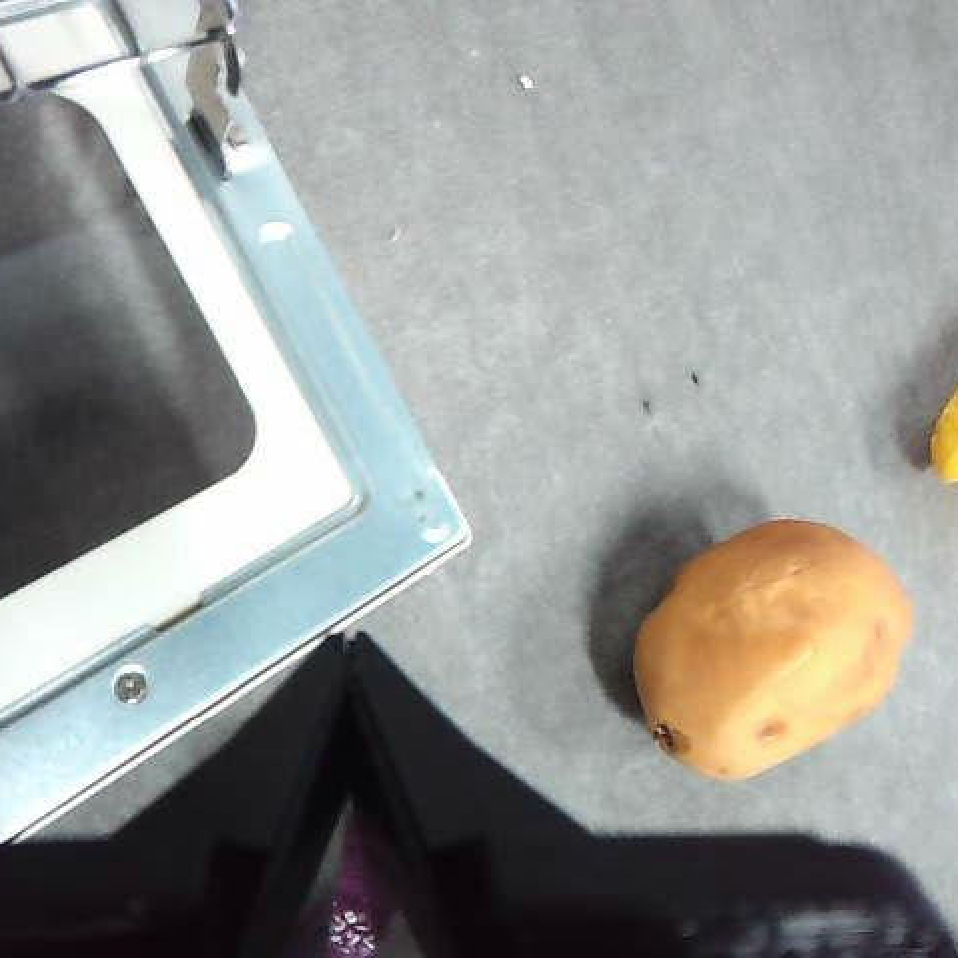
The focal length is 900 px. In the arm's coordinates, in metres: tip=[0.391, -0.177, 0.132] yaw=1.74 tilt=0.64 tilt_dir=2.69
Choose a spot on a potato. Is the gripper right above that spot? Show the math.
Potato: at (773, 643)
Spot straight below the gripper: (216, 670)
Error right in the image ≈ 0.159 m
Error up in the image ≈ 0.002 m
Image right, in the arm's axes = (cos(yaw), sin(yaw)) = (cos(1.74), sin(1.74)) = (-0.168, 0.986)
Image up, in the arm's axes = (-sin(yaw), cos(yaw)) = (-0.986, -0.168)
Move = error right * image right + error up * image up = 0.159 * (-0.168, 0.986) + 0.002 * (-0.986, -0.168) = (-0.029, 0.156) m
Target = tip + move = (0.391, -0.177) + (-0.029, 0.156) = (0.362, -0.021) m
Length of the move = sqrt((-0.029)^2 + 0.156^2) = 0.159 m
Lined up (within 0.02 m)? 0.159 >= 0.02, so no
